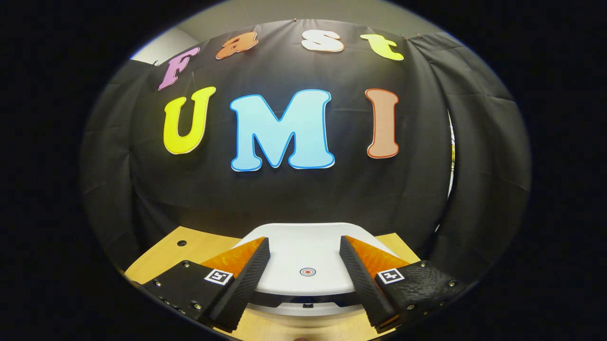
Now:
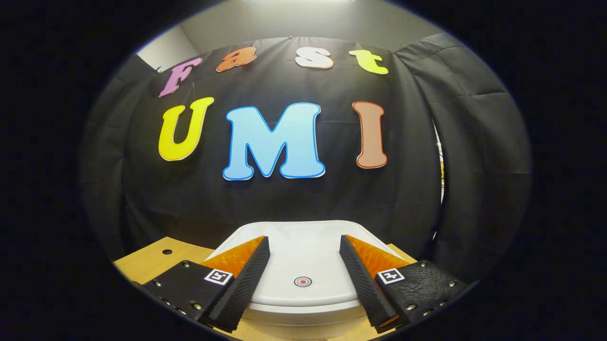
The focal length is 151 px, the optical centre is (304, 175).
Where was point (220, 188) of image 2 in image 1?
[229, 179]
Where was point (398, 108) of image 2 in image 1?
[413, 97]
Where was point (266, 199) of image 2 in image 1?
[275, 189]
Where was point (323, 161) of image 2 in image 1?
[332, 152]
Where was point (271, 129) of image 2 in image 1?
[278, 117]
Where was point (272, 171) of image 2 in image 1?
[280, 161]
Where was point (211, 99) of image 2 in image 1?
[213, 89]
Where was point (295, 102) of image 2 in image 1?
[303, 89]
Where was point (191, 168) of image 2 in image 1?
[198, 160]
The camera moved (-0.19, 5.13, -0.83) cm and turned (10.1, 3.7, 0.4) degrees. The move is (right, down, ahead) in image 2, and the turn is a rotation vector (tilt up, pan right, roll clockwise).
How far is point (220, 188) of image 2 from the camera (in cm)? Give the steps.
Match in image 1: (229, 179)
Lens distortion: too large to triangulate
Estimated depth ≈ 47.5 cm
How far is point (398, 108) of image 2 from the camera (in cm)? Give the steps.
Match in image 1: (413, 97)
Lens distortion: too large to triangulate
Estimated depth ≈ 53.3 cm
